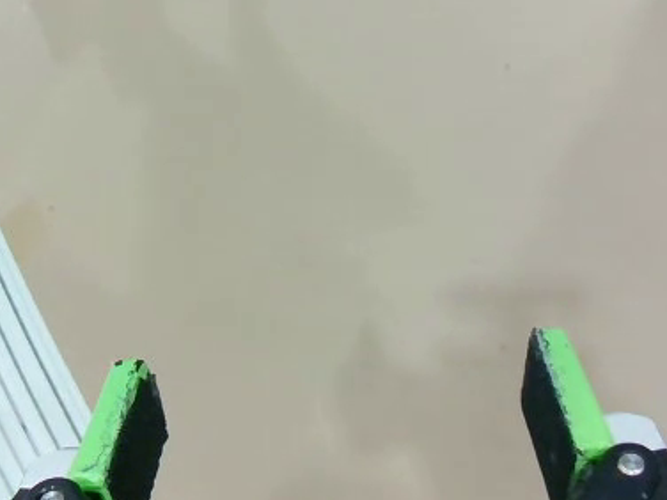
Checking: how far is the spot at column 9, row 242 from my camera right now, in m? 0.470 m.
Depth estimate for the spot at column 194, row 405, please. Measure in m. 0.426 m.
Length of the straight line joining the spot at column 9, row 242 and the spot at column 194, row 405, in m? 0.204 m.
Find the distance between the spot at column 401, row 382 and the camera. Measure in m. 0.404 m.
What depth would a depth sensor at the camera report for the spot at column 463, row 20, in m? 0.427 m.
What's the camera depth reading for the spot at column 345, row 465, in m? 0.403 m.
